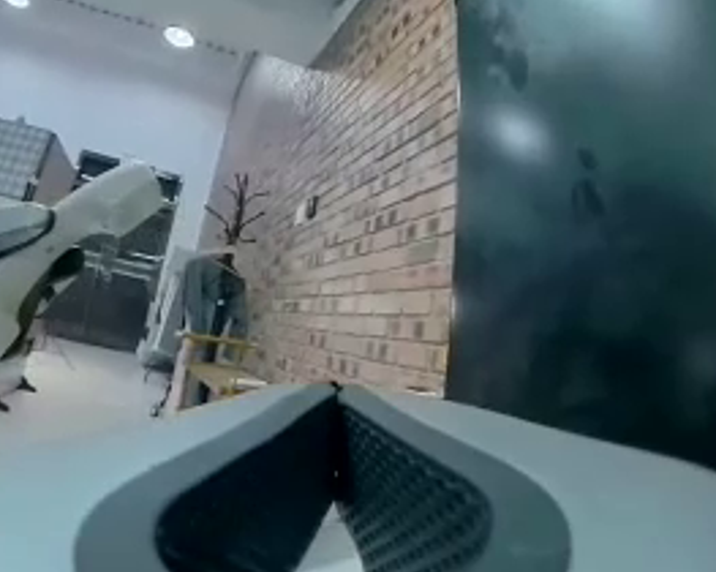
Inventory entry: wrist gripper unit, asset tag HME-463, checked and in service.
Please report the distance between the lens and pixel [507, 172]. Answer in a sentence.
Along the camera's viewing axis, pixel [507, 172] is 0.8 ft out.
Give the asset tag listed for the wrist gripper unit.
HME-463
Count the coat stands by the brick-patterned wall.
There is one coat stand.
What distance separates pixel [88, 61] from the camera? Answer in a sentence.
Measured from the camera, pixel [88, 61] is 13.1 ft away.
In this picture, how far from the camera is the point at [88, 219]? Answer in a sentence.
From the viewpoint of this photo, the point at [88, 219] is 0.9 ft away.
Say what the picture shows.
A gripper with dark ridged pads is in the foreground of a room with a brick-patterned wall, a large dark panel, a coat stand with clothing and part of a white robot-like machine.
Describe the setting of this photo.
It is an indoor room with a brick-patterned wall, a pale floor and ceiling lights.
